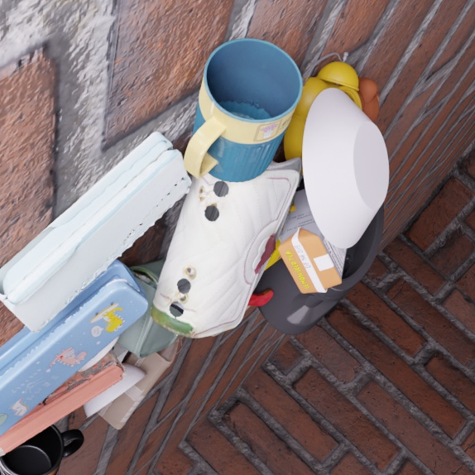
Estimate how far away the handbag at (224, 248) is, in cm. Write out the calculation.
Opposite edges: (272, 163), (204, 337)
True size ≈ 19.8 cm
Apparent size = √((272 - 204)² + (337 - 163)²) = 187 px
Focal length ≈ 760 px
Depth = focal length · true size / apparent size = 760 · 19.8 / 187 = 80.5 cm
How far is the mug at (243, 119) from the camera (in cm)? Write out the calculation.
Opposite edges: (260, 39), (227, 181)
True size ≈ 12.7 cm
Apparent size = √((260 - 227)² + (181 - 39)²) = 146 px
Depth = focal length · true size / apparent size = 760 · 12.7 / 146 = 66.1 cm
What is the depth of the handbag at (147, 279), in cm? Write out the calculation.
Opposite edges: (132, 266), (148, 355)
True size ≈ 10.9 cm
Apparent size = √((148 - 132)² + (355 - 266)²) = 90 px
Depth = focal length · true size / apparent size = 760 · 10.9 / 90 = 92.0 cm
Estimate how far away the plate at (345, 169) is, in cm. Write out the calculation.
Opposite edges: (341, 90), (341, 249)
True size ≈ 17.1 cm
Apparent size = 249 - 90 = 159 px
Depth = focal length · true size / apparent size = 760 · 17.1 / 159 = 81.7 cm
